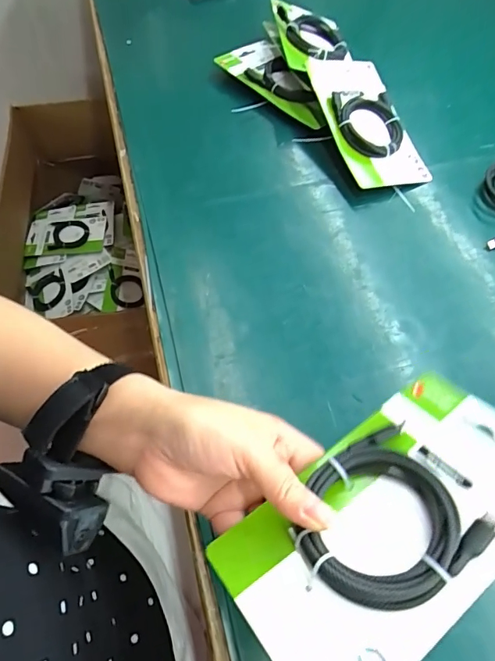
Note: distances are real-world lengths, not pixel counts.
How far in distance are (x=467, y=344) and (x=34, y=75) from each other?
4.229 feet

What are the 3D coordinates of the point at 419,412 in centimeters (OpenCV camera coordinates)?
(10.7, 5.1, 27.6)

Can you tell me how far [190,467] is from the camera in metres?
0.239

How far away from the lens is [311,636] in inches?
7.89

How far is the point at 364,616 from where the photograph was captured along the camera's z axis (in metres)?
0.202

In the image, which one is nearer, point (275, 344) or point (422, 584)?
point (422, 584)

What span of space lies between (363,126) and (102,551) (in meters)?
0.513

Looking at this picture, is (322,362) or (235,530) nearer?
(235,530)

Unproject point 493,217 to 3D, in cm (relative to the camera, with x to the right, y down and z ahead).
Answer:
(27.2, -12.5, 49.0)

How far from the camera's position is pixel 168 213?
1.516 ft

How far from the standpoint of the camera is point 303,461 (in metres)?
0.263

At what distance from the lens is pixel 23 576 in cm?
23.0

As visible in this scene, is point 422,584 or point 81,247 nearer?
point 422,584

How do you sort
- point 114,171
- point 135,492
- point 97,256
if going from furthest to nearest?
point 114,171 → point 97,256 → point 135,492

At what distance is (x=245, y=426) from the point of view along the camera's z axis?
0.242m

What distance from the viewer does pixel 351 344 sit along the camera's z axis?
1.311 feet

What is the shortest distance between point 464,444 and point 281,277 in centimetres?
23.1

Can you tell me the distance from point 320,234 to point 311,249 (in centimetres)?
2.3

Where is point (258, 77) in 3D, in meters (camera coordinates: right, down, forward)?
(0.013, -0.320, 0.559)

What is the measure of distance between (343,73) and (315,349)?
14.19 inches

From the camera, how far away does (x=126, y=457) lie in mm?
253

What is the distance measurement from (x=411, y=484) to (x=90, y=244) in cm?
90.9

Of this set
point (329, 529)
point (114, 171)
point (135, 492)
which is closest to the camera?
point (329, 529)
